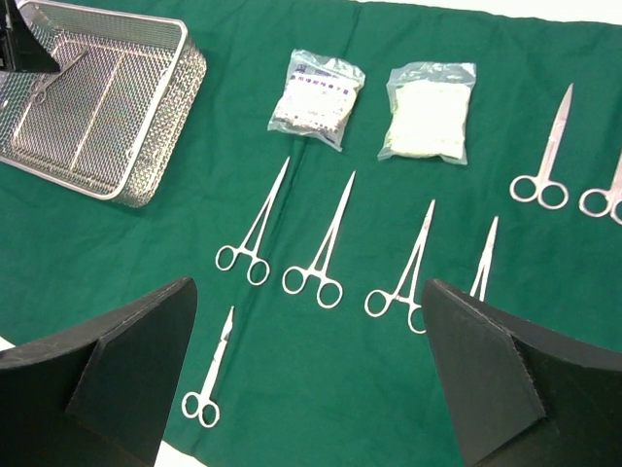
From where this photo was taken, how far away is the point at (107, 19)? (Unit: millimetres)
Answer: It's 545 mm away.
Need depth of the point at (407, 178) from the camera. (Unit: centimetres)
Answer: The camera is 42.4 cm from the point at (407, 178).
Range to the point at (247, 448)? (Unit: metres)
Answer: Depth: 0.414 m.
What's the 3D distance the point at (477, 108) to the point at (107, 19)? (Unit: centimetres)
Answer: 52.1 cm or so.
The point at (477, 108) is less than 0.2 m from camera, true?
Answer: no
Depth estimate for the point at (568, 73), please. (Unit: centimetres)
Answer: Estimated at 39.7 cm.
